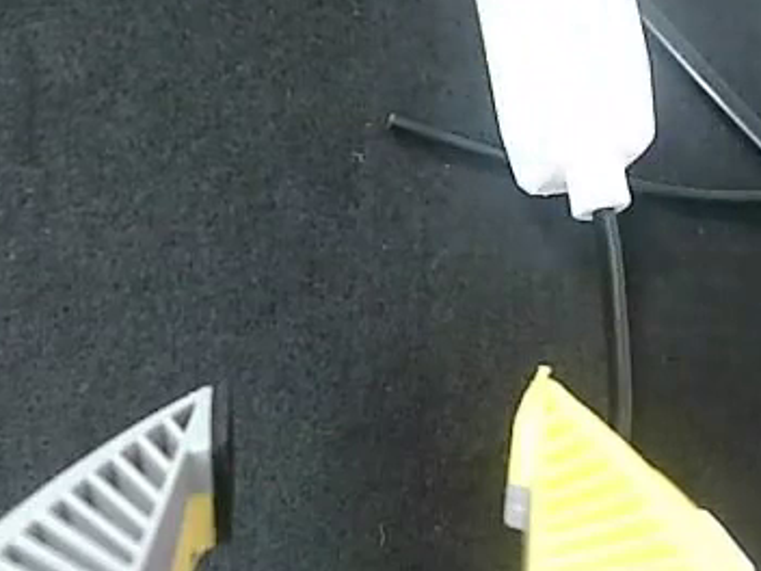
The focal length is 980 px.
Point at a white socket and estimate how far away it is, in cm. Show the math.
Pixel: (567, 40)
Opposite edges: (489, 73), (644, 43)
Apparent size = √((644 - 489)² + (73 - 43)²) = 158 px
Real size ≈ 2.7 cm
Depth = focal length · real size / apparent size = 980 · 2.7 / 158 = 16.7 cm
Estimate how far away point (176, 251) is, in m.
0.19
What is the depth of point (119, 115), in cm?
20.0
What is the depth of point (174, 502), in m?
0.10
